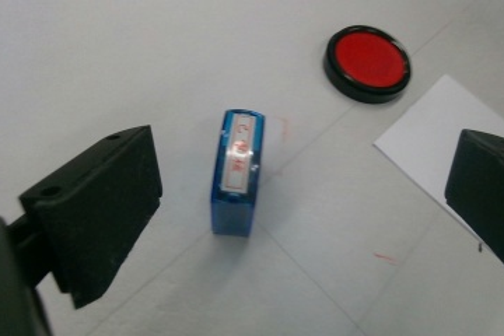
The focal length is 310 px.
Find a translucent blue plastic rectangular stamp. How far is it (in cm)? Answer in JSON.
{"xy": [234, 192], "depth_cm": 12.3}
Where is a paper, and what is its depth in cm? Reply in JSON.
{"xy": [417, 143], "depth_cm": 21.9}
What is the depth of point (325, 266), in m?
0.170
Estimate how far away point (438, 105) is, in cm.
23.9
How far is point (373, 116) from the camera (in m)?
0.223
